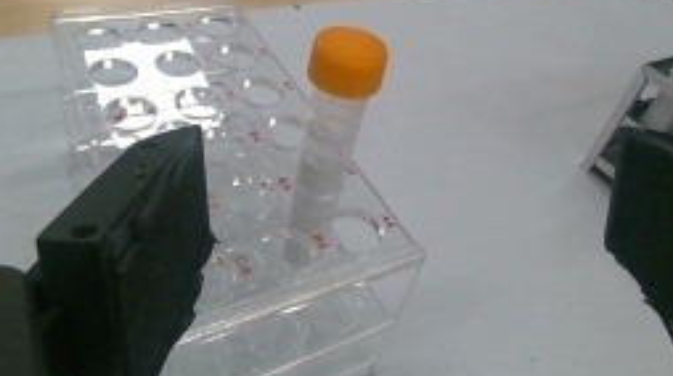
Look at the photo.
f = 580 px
<question>What's the orange cap near x=348, y=54's width, in millimetres? Roughly is fine.</question>
<answer>~20 millimeters</answer>
<question>depth of the orange cap near x=348, y=54
[millimetres] Roughly is fine.</question>
<answer>~154 millimeters</answer>
